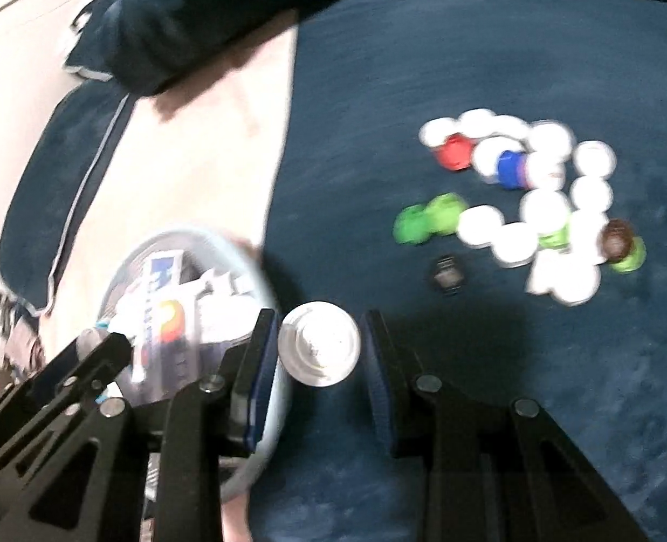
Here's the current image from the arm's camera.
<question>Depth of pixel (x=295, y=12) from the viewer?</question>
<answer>About 41.7 cm.</answer>
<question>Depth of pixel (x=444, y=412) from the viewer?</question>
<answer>About 6.9 cm.</answer>
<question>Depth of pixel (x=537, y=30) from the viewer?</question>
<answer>About 23.2 cm.</answer>
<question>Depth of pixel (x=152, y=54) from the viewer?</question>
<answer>About 33.6 cm.</answer>
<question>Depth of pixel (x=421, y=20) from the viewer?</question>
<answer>About 30.5 cm.</answer>
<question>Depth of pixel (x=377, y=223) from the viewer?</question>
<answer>About 27.3 cm.</answer>
